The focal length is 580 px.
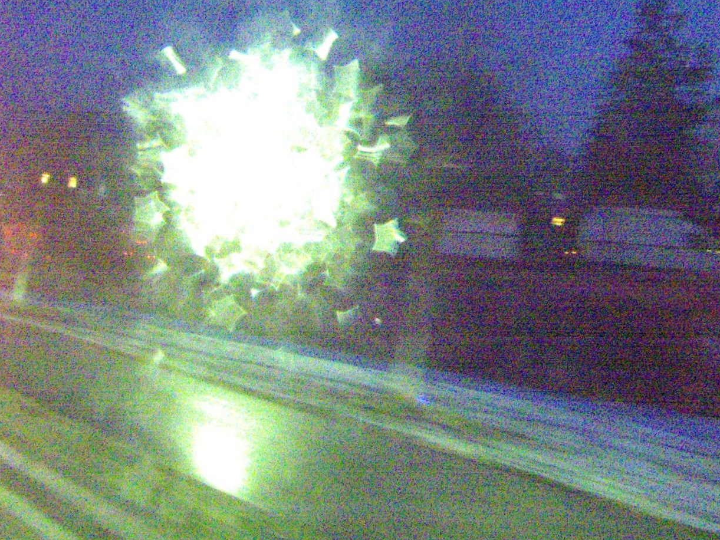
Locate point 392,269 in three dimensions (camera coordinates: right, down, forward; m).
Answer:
(1.15, -0.03, 21.21)

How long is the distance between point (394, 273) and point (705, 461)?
13.7 metres

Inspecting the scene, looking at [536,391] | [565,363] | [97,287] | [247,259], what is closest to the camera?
[536,391]

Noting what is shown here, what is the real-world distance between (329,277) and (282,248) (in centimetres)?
224

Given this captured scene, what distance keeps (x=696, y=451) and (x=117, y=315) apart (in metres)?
15.9

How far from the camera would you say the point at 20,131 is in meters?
14.0

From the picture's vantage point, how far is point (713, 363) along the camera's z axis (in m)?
15.6

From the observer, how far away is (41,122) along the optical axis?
1383cm

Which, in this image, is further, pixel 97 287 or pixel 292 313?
pixel 97 287

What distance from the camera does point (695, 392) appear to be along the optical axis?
1623 cm

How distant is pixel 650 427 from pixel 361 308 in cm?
1106

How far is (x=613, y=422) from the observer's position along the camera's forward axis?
38.0 ft

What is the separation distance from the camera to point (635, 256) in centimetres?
2235

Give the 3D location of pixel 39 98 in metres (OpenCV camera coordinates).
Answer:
(-7.67, -3.95, 13.64)

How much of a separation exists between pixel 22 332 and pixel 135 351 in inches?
72.0

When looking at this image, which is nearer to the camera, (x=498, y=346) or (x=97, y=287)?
(x=498, y=346)

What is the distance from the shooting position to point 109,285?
24242 millimetres

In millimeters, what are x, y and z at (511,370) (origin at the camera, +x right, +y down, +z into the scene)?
(4997, 3217, 19472)

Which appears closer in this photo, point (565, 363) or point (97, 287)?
point (565, 363)

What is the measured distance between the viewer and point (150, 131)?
49.7 metres

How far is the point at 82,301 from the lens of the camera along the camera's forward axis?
2165cm

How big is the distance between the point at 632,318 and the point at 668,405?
110 inches

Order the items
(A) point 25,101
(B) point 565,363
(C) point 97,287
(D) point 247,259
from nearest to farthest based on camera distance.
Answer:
(A) point 25,101 < (B) point 565,363 < (D) point 247,259 < (C) point 97,287
